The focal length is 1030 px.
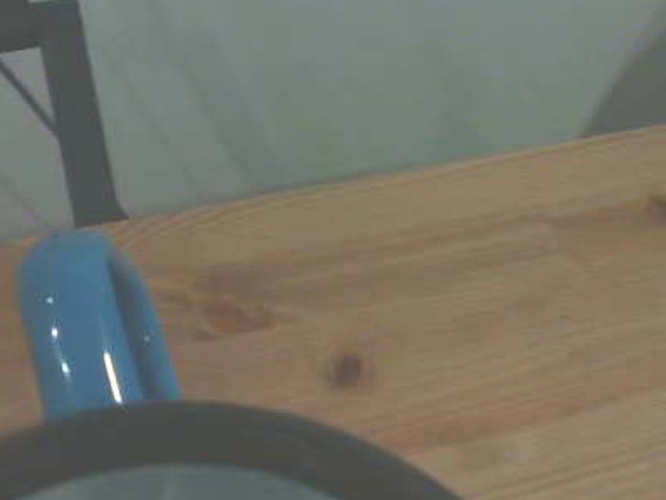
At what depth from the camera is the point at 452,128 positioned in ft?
3.026

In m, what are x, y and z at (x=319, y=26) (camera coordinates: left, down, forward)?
(0.010, -0.176, 0.802)

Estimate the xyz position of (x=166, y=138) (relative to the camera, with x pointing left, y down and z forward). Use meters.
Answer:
(0.136, -0.092, 0.837)

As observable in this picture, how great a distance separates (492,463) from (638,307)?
11.4 centimetres

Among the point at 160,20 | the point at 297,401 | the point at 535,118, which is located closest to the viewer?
the point at 297,401

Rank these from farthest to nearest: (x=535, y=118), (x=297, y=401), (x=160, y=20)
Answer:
(x=535, y=118), (x=160, y=20), (x=297, y=401)

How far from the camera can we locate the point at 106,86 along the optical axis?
787mm

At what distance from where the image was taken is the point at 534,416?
0.431 metres

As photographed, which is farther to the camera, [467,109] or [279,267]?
[467,109]

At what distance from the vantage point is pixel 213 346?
17.64 inches

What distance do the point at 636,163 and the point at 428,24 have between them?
0.326m

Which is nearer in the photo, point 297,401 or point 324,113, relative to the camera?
point 297,401

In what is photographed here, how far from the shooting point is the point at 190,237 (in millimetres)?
494

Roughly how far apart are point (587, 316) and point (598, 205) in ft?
0.250

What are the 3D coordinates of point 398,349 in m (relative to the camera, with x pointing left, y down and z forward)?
(-0.028, 0.043, 0.451)

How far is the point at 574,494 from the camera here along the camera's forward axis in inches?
16.01

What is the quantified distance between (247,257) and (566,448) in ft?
0.546

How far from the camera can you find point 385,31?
32.47 inches

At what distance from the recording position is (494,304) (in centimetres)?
47.2

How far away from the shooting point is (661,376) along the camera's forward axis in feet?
1.476

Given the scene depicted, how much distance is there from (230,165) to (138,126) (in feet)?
0.305

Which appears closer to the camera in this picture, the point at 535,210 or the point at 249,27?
the point at 535,210

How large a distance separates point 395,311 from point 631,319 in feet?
0.346
